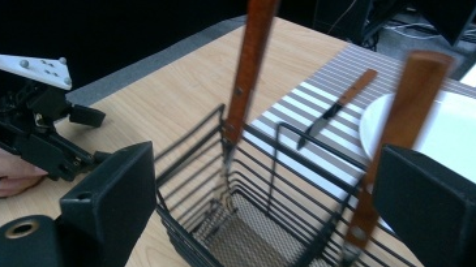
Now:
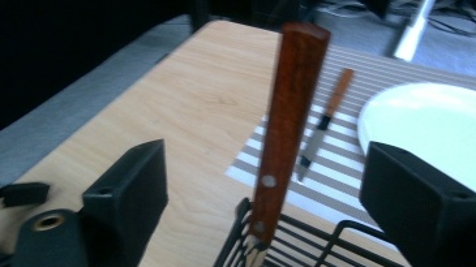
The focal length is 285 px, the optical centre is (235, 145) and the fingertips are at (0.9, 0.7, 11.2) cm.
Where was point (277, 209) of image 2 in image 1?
[241, 114]
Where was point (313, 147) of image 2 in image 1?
[318, 126]
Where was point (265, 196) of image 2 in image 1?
[235, 102]
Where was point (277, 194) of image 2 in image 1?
[242, 101]
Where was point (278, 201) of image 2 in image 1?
[243, 108]
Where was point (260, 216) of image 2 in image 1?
[231, 120]
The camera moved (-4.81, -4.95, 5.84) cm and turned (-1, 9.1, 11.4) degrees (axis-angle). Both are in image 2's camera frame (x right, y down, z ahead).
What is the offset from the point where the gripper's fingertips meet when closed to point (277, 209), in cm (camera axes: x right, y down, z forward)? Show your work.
Match in image 1: (241, 114)
Lens distortion: small
With the camera's turn undone = (241, 114) rotated by (1, -9.1, -11.4) degrees = (189, 113)
Disparity in y = 113 - 209 = -96 px
Pixels from centre = 113 - 145 = -32 px
Depth = (focal length · move down - pixels from centre · move ahead) / disparity = (285 · (-4.95) - (-32) · 5.84) / (-96) = (-1410.75 - (-186.88)) / (-96) = -1223.87 / (-96) = 12.7 cm
Right of the camera = (x - centre x) · depth / focal length = (277 - 235) · 12.7 / 285 = 1.9 cm
Down from the camera = (y - centre y) · depth / focal length = (209 - 145) · 12.7 / 285 = 2.9 cm
Offset = (right, down, depth) - fingertips = (1.9, 2.9, 12.7) - (0.9, 0.7, 11.2) = (1.0, 2.2, 1.5) cm
If I closed now, would that point be between the fingertips? no
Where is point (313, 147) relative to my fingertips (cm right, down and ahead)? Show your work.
Match in image 1: (318, 126)
Lens distortion: small
With the camera's turn undone = (318, 126) rotated by (1, -9.1, -11.4) degrees = (265, 111)
Disparity in x = 265 - 313 = -48 px
Pixels from centre = 265 - 235 = 30 px
Depth = (focal length · move right - pixels from centre · move ahead) / disparity = (285 · (-4.81) - 30 · 5.84) / (-48) = (-1370.85 - 175.2) / (-48) = -1546.05 / (-48) = 32.2 cm
Right of the camera = (x - centre x) · depth / focal length = (313 - 235) · 32.2 / 285 = 8.8 cm
Down from the camera = (y - centre y) · depth / focal length = (147 - 145) · 32.2 / 285 = 0.2 cm
Offset = (right, down, depth) - fingertips = (8.8, 0.2, 32.2) - (0.9, 0.7, 11.2) = (7.9, -0.5, 21.0) cm
If I closed now, would that point be between the fingertips? no
